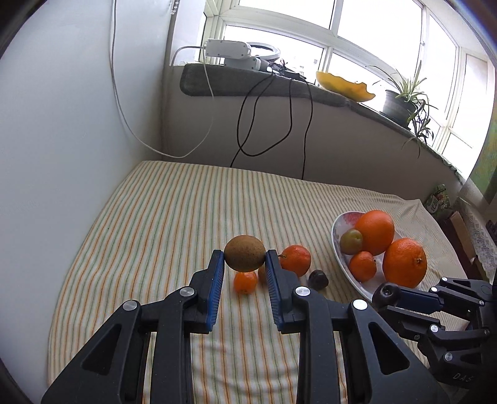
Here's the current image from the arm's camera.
1. Which of the two, the larger orange located at (375, 225) or the kiwi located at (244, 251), is physically smaller?
kiwi
2. Horizontally in the photo, is the path from the larger orange located at (375, 225) to the kiwi to the right or to the left?
left
3. Compared with the striped cloth located at (157, 232), which side is the larger orange located at (375, 225) on in the image, left or right?
right
4. The larger orange located at (375, 225) is fixed. To meet it, should the kiwi go farther from the camera or closer to the camera? Reply with one of those two words.
farther
5. For the kiwi to reach the striped cloth located at (157, 232), which depth direction relative to the camera is needed: farther or closer?
farther
